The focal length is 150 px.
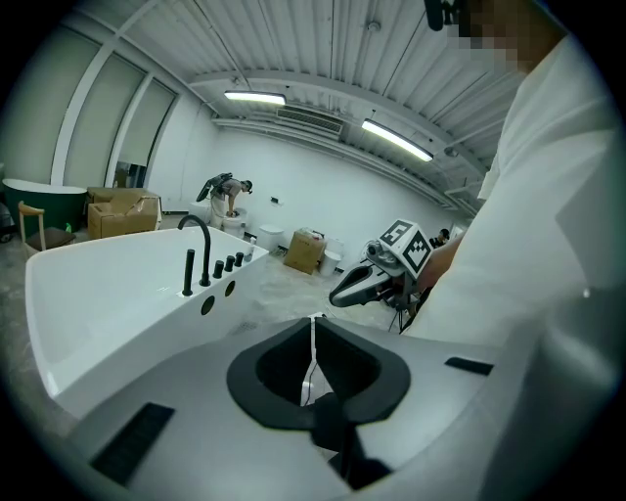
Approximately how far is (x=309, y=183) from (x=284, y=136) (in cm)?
129.4

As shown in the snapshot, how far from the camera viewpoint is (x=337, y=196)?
310.4 centimetres

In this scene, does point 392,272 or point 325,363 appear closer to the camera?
point 325,363

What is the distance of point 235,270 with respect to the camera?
0.802 m

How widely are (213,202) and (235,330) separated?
92.21 inches

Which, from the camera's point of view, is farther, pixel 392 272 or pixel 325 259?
pixel 325 259

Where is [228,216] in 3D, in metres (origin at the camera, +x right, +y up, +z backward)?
(-1.640, 0.608, -2.643)

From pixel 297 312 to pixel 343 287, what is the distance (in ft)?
4.724

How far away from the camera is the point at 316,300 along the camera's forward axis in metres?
1.893

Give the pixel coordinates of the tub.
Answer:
(108, 293)

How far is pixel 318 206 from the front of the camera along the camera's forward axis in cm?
317.5

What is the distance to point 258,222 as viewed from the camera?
10.877 ft

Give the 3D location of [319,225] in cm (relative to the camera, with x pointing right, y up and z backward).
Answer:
(15.9, 49.2, -323.9)

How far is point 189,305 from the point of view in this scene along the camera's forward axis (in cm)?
45.7

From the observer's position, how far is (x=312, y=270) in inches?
105.71

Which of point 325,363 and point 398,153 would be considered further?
point 398,153

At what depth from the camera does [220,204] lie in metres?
2.415

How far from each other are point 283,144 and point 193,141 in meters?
2.138
